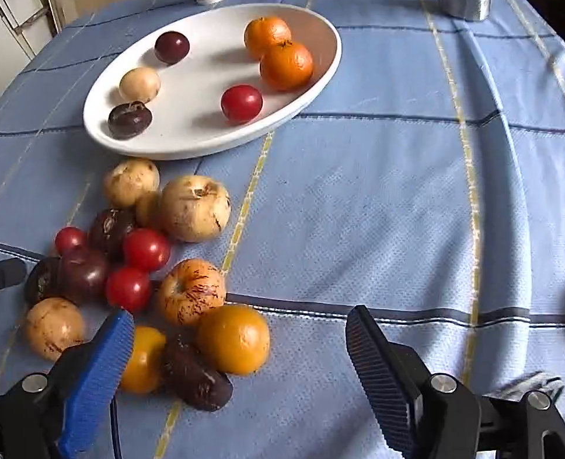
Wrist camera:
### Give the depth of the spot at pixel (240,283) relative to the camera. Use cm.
21.8cm

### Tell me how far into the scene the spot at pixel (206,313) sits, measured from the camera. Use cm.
18.3cm

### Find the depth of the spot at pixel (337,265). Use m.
0.214m

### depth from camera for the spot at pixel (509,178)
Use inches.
8.3in

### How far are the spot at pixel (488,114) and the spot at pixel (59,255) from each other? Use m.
0.371m

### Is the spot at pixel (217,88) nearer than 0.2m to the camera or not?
Nope

